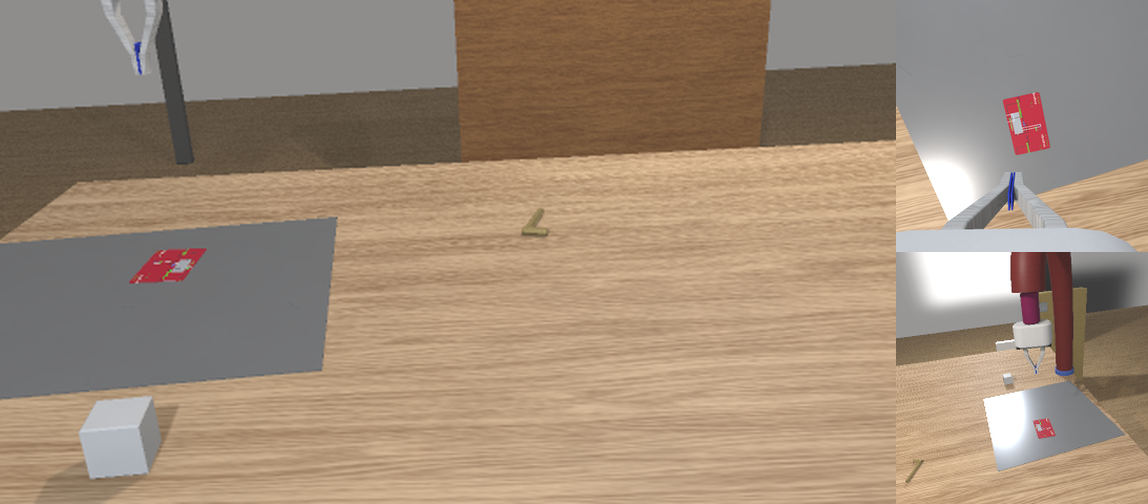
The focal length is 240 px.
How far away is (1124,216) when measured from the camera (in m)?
0.384

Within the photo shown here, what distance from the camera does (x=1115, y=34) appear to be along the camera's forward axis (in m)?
0.324

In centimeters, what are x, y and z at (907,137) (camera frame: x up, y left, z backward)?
(-1.7, 16.8, -35.7)

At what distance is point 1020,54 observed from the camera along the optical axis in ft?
1.083

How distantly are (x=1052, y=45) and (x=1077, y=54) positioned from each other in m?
0.038

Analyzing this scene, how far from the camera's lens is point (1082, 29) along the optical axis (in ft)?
1.058

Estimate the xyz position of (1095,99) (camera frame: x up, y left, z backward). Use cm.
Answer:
(3.9, -10.7, -34.2)

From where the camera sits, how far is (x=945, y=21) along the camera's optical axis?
32.2cm

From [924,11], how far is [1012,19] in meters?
0.117

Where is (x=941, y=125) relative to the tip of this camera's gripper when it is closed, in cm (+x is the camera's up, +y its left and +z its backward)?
(3.6, 11.2, -19.4)

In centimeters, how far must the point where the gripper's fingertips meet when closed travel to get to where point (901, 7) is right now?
29.2

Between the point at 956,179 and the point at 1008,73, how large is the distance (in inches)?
7.07

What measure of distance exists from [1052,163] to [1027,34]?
7.50 inches

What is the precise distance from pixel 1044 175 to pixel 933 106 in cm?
19.4

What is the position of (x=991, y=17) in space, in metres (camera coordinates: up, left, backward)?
(0.145, 0.040, -0.320)

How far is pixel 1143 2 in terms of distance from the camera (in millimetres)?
315

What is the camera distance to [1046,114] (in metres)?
0.348

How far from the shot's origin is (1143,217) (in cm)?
38.4

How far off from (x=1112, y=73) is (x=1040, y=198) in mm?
218

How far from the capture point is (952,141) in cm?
35.6
